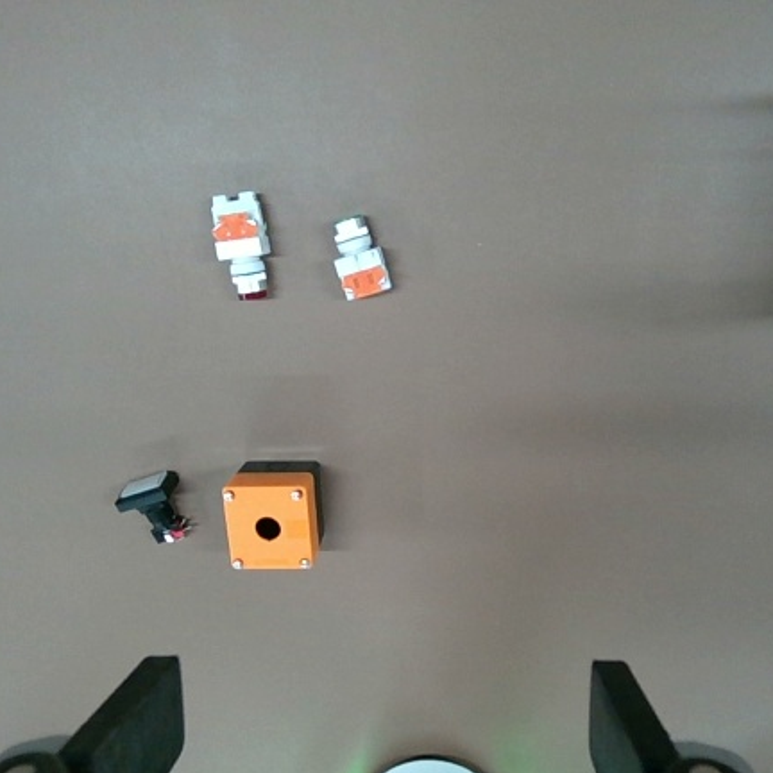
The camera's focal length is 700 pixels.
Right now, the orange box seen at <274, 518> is 438 millimetres from the gripper tips.
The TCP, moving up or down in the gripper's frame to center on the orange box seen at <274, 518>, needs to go 43 millimetres down.
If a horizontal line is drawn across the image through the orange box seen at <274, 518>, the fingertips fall below it.
